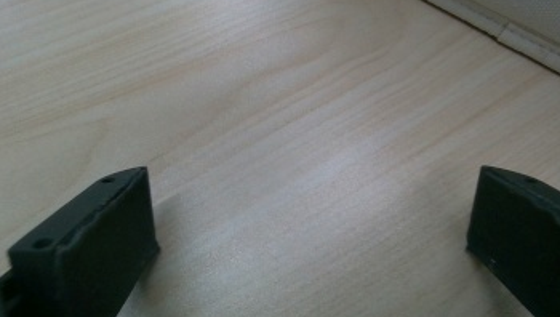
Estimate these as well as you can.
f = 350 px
Measured from the camera, the point at (53, 244) is 5.5 cm away.
Measured point to point, the point at (426, 125) and the point at (405, 21) are 4.9 cm apart.
Between the point at (492, 220) and the point at (405, 21), the one lying at greater depth is the point at (405, 21).
Comparing the point at (426, 125) and the point at (119, 7), the smaller distance from the camera belongs to the point at (426, 125).
From where the picture was taken, the point at (212, 122) is about 12.3 cm away.
